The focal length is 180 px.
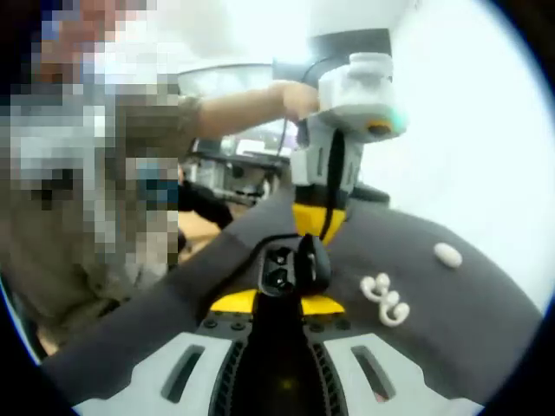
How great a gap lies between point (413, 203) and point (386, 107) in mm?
1039

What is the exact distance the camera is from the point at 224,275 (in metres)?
0.14

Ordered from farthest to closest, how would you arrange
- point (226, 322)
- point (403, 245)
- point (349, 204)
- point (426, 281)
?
1. point (349, 204)
2. point (403, 245)
3. point (426, 281)
4. point (226, 322)

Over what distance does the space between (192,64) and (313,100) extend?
326.9 centimetres

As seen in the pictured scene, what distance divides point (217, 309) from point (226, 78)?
295.9 cm

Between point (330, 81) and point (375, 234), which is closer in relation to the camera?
point (330, 81)

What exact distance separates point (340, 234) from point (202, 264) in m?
0.21

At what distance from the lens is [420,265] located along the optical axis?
19.6 cm

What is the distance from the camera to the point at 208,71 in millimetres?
2113

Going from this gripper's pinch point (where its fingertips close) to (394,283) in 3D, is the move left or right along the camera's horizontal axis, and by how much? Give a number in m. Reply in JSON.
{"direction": "right", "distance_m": 0.111}

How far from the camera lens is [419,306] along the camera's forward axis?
11.6 cm

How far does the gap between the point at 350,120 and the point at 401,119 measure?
1.78 inches

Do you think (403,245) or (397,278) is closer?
(397,278)

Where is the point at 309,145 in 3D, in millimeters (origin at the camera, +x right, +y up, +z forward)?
(27, 55, 151)

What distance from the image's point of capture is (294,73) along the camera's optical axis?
0.72 metres

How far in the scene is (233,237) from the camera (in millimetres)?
210

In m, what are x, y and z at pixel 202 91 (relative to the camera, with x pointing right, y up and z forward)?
(-1.181, 1.845, 2.265)

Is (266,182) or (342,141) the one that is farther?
(266,182)

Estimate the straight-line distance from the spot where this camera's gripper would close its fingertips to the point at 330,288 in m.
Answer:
0.04

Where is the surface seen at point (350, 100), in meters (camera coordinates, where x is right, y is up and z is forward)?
(0.056, 0.084, 0.115)

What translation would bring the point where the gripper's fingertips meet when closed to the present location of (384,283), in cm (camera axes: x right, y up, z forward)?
(8.2, -1.0, 0.5)

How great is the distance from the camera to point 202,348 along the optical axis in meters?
0.05

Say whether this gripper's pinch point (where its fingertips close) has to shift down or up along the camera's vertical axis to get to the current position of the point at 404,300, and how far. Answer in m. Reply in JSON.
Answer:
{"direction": "down", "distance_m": 0.030}

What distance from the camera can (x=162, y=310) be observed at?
0.09m

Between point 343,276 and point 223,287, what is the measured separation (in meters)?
0.11

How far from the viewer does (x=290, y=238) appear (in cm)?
23.1

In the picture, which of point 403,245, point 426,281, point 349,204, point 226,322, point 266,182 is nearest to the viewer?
point 226,322
